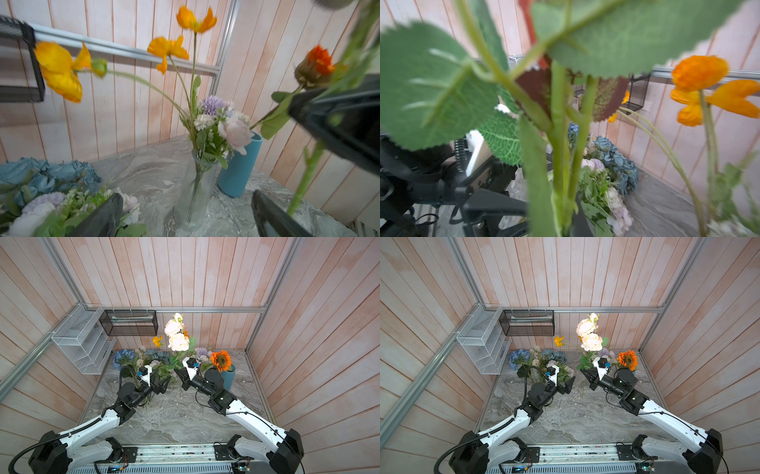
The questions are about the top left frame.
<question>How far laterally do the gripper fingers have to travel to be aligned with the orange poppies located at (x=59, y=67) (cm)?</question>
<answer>Left: 14.9 cm</answer>
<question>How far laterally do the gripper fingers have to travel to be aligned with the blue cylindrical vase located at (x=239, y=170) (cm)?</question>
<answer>Right: 17.7 cm</answer>
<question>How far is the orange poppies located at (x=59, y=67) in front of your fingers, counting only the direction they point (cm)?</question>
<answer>11.0 cm</answer>
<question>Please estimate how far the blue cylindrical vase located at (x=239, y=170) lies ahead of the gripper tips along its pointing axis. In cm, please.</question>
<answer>25.5 cm</answer>
